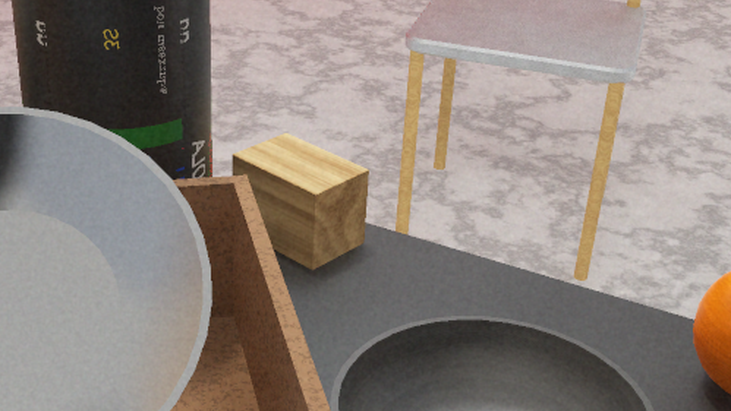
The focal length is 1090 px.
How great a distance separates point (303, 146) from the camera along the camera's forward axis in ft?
1.930

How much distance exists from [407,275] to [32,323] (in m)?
0.232

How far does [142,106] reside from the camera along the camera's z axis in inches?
18.79

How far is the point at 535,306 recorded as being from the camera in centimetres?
54.6

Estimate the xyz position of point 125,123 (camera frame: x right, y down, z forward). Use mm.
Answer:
(-106, -36, 478)

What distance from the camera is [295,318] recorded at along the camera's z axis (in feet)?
1.294

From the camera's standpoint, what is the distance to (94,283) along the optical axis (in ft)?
1.272

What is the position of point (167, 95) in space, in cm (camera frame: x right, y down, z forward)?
(-8.8, -4.9, 48.2)

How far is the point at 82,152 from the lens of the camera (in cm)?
39.4

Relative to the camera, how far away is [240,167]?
1.884 ft

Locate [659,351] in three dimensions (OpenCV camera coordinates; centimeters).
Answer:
(14.0, 7.0, 51.8)

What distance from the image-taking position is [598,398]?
1.478 feet

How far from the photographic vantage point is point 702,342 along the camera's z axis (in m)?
0.478
